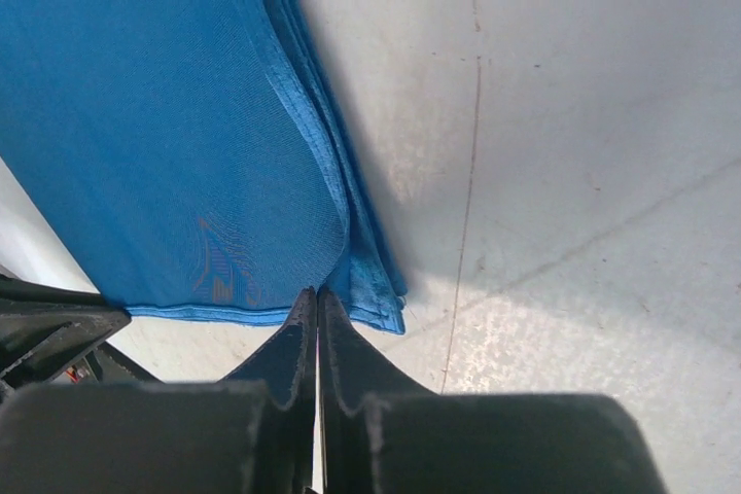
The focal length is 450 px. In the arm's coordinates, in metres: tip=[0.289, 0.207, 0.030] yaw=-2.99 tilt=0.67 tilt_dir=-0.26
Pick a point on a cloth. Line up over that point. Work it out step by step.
Cloth: pixel (150, 105)
Going straight down, the gripper lands at: (337, 279)
Gap right in the picture ≈ -0.094 m
Gap up in the picture ≈ 0.042 m
Picture right, in the arm's axes = (cos(yaw), sin(yaw)) = (cos(-2.99), sin(-2.99)) = (-0.989, -0.151)
Picture up, in the arm's axes = (-sin(yaw), cos(yaw)) = (0.151, -0.989)
Move = gap right × picture right + gap up × picture up = -0.094 × (-0.989, -0.151) + 0.042 × (0.151, -0.989) = (0.099, -0.027) m
Target = tip + move = (0.289, 0.207) + (0.099, -0.027) = (0.388, 0.180) m
Length of the move = √(0.099² + (-0.027)²) = 0.103 m
Lined up before moving (within 0.02 m)? 0.103 ≥ 0.02, so no
